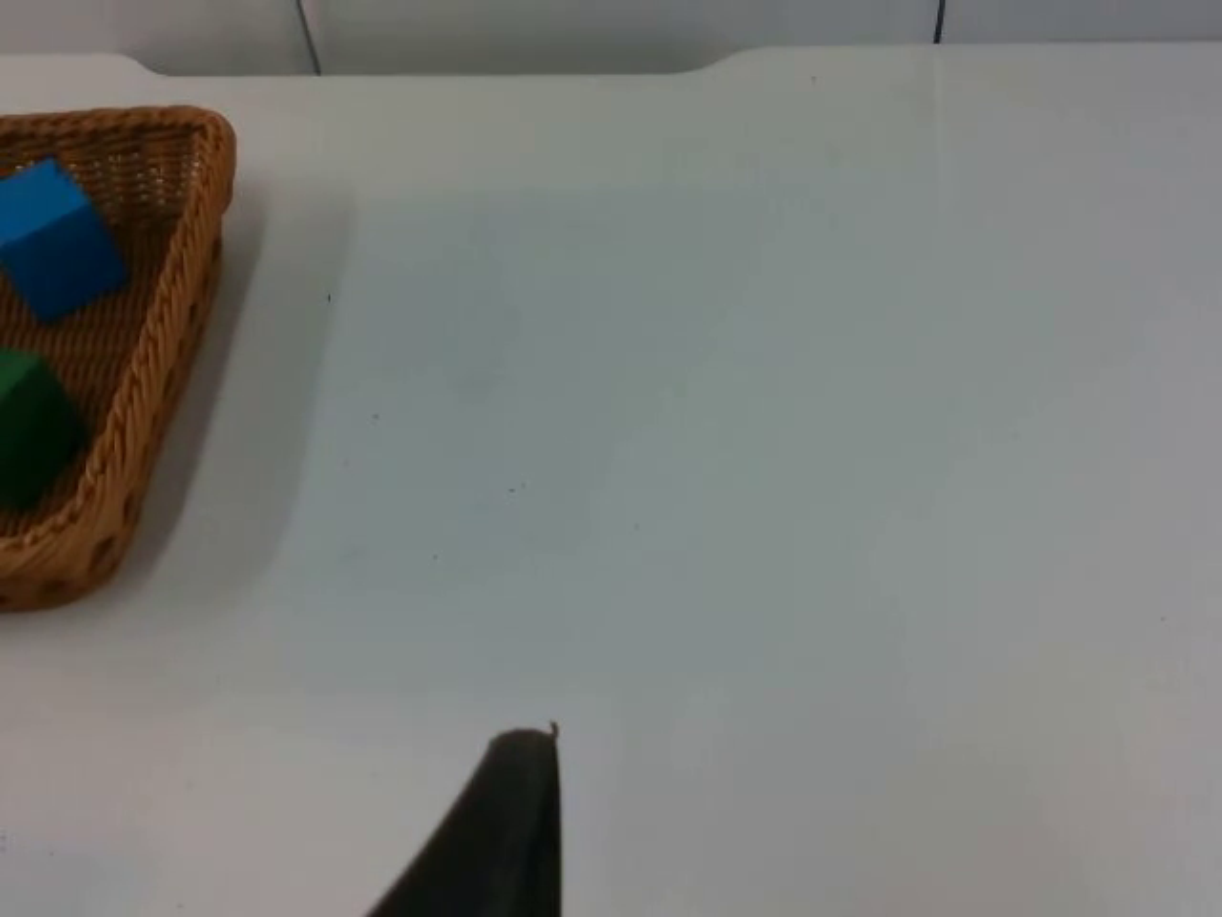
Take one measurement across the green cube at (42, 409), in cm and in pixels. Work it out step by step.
True size ≈ 5.9 cm
Opposite edges: (42, 360), (42, 493)
Size in pixels = 493 - 360 = 133 px
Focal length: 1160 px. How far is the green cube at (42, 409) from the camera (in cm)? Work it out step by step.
Distance from the camera = focal length × true size / size in pixels = 1160 × 5.9 / 133 = 51.5 cm
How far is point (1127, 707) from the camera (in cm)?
42.1
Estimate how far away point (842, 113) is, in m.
0.67
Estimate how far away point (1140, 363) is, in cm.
52.9
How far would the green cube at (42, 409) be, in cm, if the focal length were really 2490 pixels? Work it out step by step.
Distance from the camera = focal length × true size / size in pixels = 2490 × 5.9 / 133 = 110.5 cm
